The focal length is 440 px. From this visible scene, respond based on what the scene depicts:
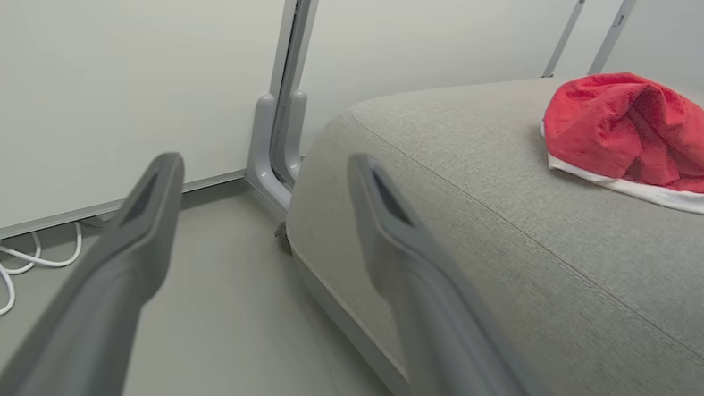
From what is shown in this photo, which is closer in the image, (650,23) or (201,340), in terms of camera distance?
(201,340)

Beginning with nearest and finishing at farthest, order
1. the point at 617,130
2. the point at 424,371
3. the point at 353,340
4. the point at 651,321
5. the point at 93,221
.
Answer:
the point at 424,371, the point at 651,321, the point at 617,130, the point at 353,340, the point at 93,221

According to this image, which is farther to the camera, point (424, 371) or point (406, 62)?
point (406, 62)

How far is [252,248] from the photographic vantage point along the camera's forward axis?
79.8cm

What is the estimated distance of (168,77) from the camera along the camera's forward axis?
2.043ft

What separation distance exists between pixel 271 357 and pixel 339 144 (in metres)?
0.318

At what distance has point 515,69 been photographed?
4.558 ft

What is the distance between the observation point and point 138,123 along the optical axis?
63.3 cm

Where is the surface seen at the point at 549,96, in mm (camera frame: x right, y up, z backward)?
(302, 158, -710)

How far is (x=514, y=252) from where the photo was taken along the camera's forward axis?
16.53 inches

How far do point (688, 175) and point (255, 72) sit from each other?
0.593 metres

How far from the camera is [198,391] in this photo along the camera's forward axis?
56.9 centimetres

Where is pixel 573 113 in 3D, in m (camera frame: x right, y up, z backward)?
(0.227, 0.090, -0.482)

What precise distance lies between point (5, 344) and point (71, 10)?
1.456 feet

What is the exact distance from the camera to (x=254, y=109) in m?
0.784

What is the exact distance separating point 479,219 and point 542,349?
0.116 m

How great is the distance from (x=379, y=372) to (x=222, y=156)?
45.0 cm

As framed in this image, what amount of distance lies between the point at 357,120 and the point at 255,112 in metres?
0.299

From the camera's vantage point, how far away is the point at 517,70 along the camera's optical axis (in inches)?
55.24

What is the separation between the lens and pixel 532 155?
1.650ft

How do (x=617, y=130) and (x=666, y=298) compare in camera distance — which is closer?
(x=666, y=298)

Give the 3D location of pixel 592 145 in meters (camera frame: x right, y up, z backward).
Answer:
(0.226, 0.052, -0.447)

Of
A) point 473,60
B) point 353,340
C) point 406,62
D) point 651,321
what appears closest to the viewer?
point 651,321
